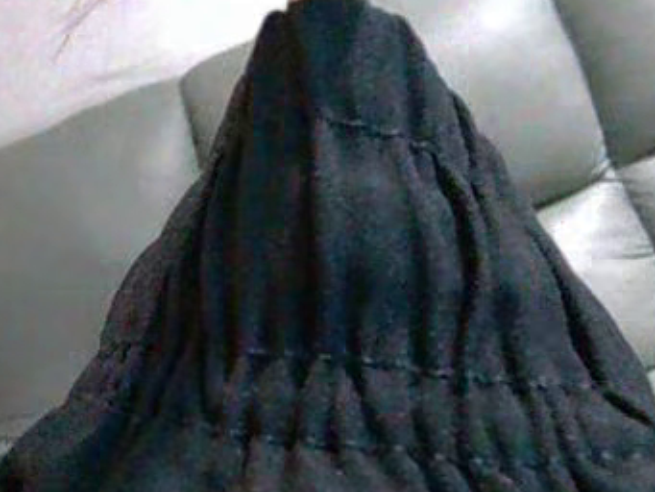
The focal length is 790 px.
What is the true 3D distance from pixel (471, 275) to pixel (62, 439)?
(a) 4.1 centimeters (b) 2.1 centimeters
a
Where along the depth axis is pixel (632, 442), counting from the camera?
(a) 3.4 centimeters (b) 7.4 centimeters
b
Compute the norm of the vector from pixel (458, 114) to pixel (406, 450).
(a) 2.5 centimeters (b) 7.0 centimeters (c) 4.2 centimeters (d) 1.5 centimeters
c
What's the range from the camera to pixel (406, 450)?
(a) 14.3 centimeters (b) 3.1 centimeters (c) 6.6 centimeters
c
Is pixel (533, 421) less than 5 centimeters from the camera?
(a) Yes (b) No
b
depth of pixel (471, 275)
(a) 13.3 centimeters (b) 7.6 centimeters (c) 4.4 centimeters (d) 2.5 centimeters
b
How far into the scene is pixel (62, 439), counting from the camera?
(a) 6.8 centimeters (b) 12.0 centimeters
a
